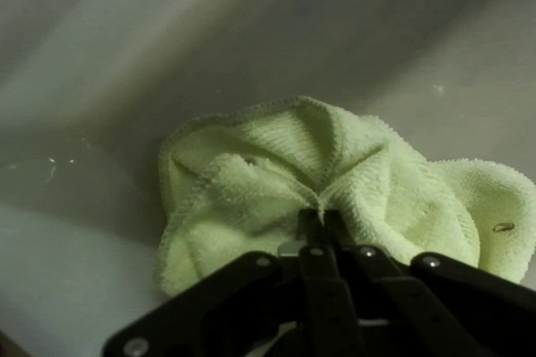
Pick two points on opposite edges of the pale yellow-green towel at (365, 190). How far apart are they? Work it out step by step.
Actual size ≈ 18.3 cm
Endpoints: (162, 198), (534, 184)
Apparent size = √((534 − 162)² + (198 − 184)²) = 372 px
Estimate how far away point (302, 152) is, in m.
0.167
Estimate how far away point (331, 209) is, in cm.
16.4
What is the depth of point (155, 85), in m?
0.191
